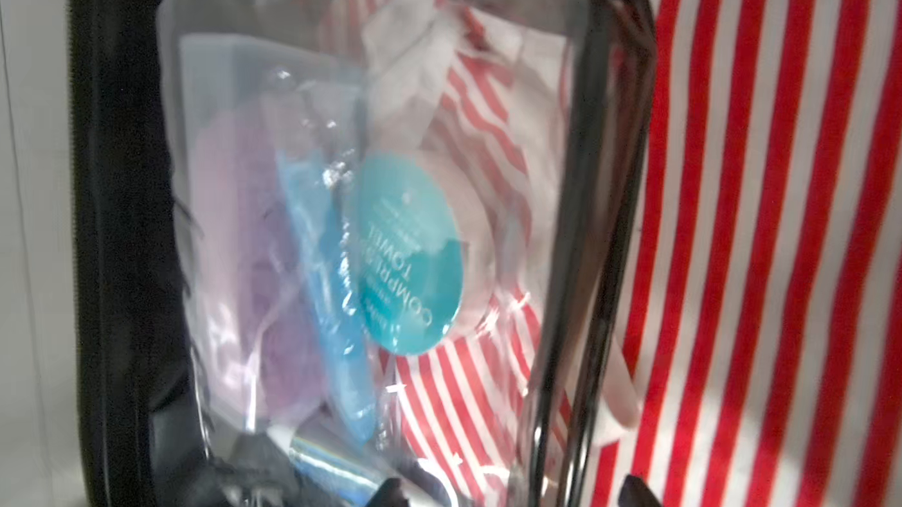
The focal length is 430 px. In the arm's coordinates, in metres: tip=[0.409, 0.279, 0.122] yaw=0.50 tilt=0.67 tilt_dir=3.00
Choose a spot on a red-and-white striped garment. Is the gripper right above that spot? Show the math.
Red-and-white striped garment: at (883, 308)
Spot straight below the gripper: (569, 427)
Error right in the picture ≈ 0.068 m
Error up in the picture ≈ 0.040 m
Picture right, in the arm's axes = (cos(yaw), sin(yaw)) = (cos(0.50), sin(0.50)) = (0.878, 0.479)
Picture up, in the arm's axes = (-sin(yaw), cos(yaw)) = (-0.479, 0.878)
Move = error right × picture right + error up × picture up = 0.068 × (0.878, 0.479) + 0.040 × (-0.479, 0.878) = (0.041, 0.068) m
New position = tip + move = (0.409, 0.279) + (0.041, 0.068) = (0.450, 0.347) m
Length of the move = √(0.041² + 0.068²) = 0.079 m
Lined up (within 0.02 m)? 0.079 ≥ 0.02, so no
